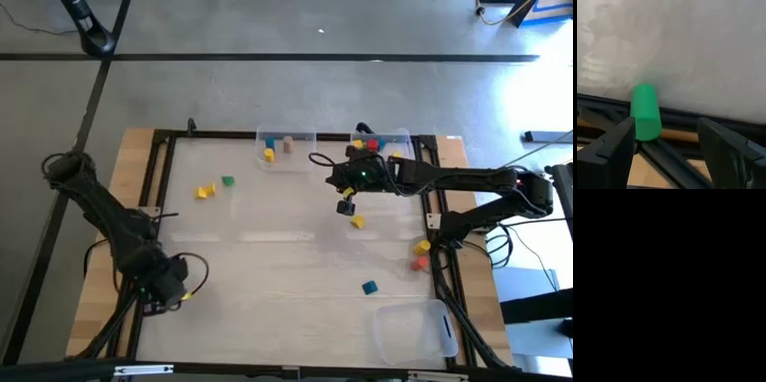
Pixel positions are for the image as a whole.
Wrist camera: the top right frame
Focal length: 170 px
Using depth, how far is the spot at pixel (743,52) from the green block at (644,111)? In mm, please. roughly 131 mm
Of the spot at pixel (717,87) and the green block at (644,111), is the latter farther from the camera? nope
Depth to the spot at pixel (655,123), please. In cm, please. roughly 15.5 cm
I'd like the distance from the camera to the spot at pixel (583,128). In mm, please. roughly 203 mm
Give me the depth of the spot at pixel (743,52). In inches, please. roughly 8.1 in
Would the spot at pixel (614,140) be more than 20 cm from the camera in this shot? nope
